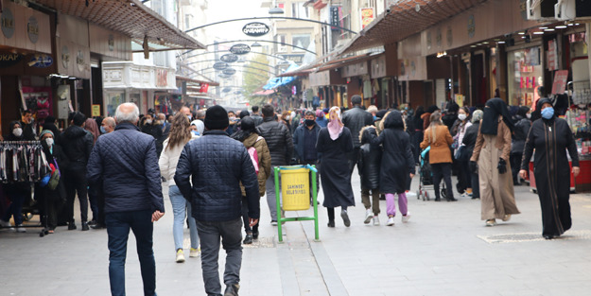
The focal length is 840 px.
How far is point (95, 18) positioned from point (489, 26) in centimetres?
859

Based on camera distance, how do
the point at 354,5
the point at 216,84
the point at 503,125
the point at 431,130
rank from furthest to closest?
the point at 216,84, the point at 354,5, the point at 431,130, the point at 503,125

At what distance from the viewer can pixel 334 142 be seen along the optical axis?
11.9 meters

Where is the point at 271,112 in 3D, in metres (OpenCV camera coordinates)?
(-0.35, -0.53, 12.37)

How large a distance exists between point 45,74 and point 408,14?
26.1 ft

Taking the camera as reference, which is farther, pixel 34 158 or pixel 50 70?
pixel 50 70

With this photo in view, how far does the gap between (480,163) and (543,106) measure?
1.49 meters

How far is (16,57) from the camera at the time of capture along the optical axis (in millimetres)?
14562

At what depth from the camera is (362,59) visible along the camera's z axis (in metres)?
35.0

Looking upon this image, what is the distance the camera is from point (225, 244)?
23.1 feet

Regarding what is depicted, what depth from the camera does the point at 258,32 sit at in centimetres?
4056

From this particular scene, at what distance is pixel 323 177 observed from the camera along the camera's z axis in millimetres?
11953

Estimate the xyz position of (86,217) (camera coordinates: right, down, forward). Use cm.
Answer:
(-318, 106, 1270)

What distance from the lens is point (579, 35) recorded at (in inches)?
613

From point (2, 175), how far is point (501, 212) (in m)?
6.88

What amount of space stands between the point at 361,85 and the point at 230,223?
37787 millimetres

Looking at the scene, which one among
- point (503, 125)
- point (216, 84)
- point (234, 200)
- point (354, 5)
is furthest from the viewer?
point (216, 84)

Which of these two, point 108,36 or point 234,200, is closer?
point 234,200

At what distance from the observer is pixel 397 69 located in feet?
96.0

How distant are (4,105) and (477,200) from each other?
30.4 feet

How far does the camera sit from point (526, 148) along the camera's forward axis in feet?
34.2

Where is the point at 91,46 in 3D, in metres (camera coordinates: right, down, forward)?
(-4.76, -2.36, 19.47)

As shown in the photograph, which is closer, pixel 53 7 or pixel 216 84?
pixel 53 7
